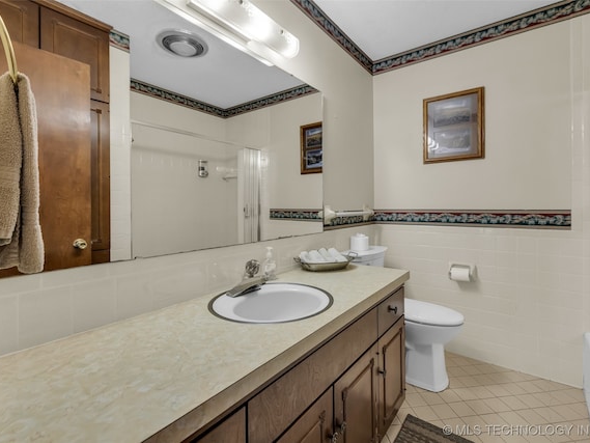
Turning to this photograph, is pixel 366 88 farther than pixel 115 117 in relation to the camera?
Yes

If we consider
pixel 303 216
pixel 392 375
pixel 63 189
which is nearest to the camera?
pixel 63 189

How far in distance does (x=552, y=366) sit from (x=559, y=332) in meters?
0.24

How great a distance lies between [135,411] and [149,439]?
8 cm

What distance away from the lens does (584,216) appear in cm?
180

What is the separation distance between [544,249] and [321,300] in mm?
1719

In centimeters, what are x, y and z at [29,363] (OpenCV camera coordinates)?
(-61, 33, 70)

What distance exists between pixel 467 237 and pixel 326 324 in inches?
69.5

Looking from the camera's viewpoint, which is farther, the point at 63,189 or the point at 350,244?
the point at 350,244

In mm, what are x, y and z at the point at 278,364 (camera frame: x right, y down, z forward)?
(-39, 346, 726)

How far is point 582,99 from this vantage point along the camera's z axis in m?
1.80

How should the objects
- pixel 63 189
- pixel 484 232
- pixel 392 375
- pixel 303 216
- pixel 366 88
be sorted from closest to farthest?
pixel 63 189 < pixel 392 375 < pixel 303 216 < pixel 484 232 < pixel 366 88

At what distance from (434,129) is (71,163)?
7.59 ft

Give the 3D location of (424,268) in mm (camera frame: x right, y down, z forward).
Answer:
(1049, 377, 2401)

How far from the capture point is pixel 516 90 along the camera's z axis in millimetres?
2001

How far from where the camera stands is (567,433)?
4.95 feet

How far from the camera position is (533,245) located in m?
1.97

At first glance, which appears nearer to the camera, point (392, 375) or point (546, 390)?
point (392, 375)

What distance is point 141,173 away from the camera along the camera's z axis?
102 centimetres

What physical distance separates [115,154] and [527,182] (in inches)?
92.6

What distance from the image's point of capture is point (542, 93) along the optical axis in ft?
6.29

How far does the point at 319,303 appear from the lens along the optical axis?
3.81 feet

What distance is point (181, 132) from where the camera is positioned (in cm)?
115
